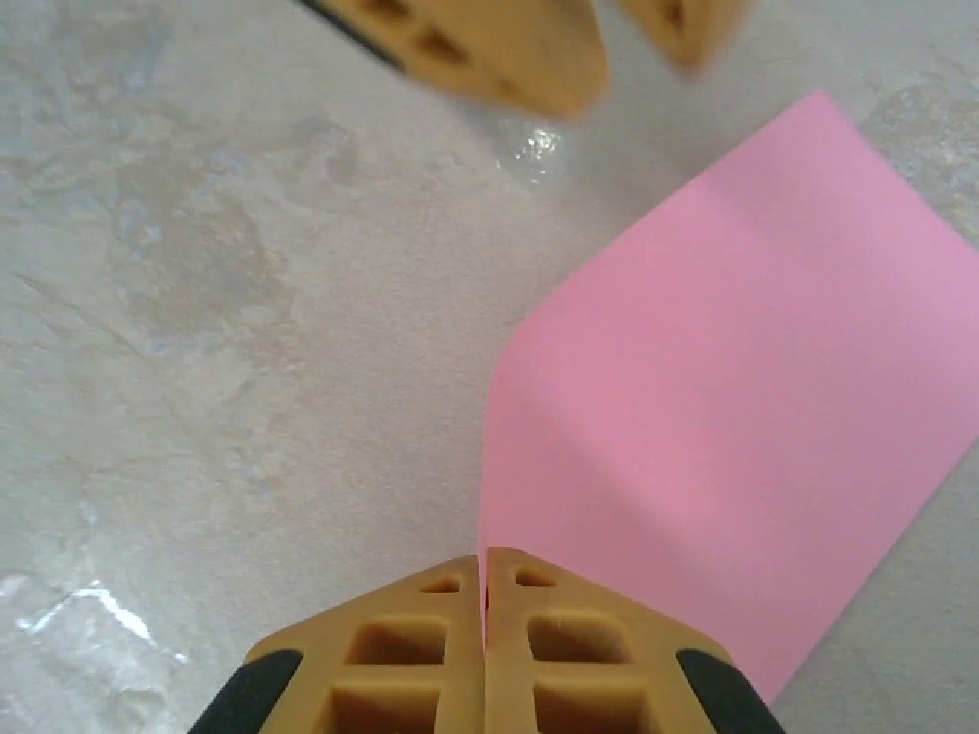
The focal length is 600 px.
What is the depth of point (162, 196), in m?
0.184
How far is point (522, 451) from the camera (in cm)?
15.6
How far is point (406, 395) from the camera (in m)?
0.161
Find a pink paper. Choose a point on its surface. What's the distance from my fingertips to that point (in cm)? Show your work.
Where the fingertips would meet: at (490, 580), depth ≈ 9.4 cm
Pink paper: at (731, 409), depth ≈ 16.1 cm
Forward = object depth - fingertip depth = 16.1 - 9.4 = 6.7 cm
Right of the fingertips ≈ 6.5 cm
Down from the fingertips ≈ -2.2 cm
Straight-line distance = √(forward² + right² + down²) = √(6.7² + 6.5² + (-2.2)²) = 9.6 cm
